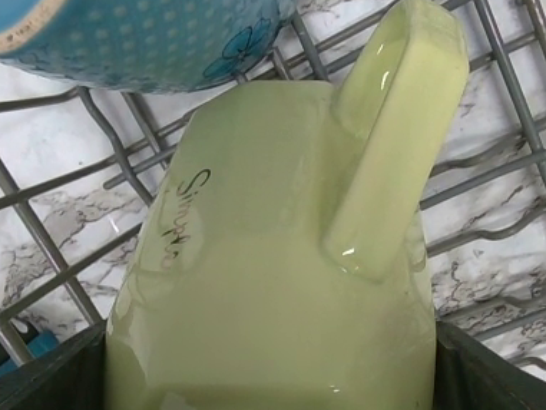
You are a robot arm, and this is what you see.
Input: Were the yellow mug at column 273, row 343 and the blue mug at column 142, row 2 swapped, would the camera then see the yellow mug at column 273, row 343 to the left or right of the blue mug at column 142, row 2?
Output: left
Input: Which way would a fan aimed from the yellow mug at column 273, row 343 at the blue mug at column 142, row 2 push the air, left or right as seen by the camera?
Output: left
